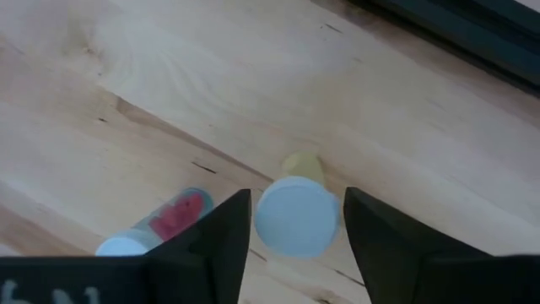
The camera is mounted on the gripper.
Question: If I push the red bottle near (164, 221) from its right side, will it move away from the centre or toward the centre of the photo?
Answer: away from the centre

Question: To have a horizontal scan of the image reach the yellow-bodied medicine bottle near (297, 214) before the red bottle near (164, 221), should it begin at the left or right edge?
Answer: right

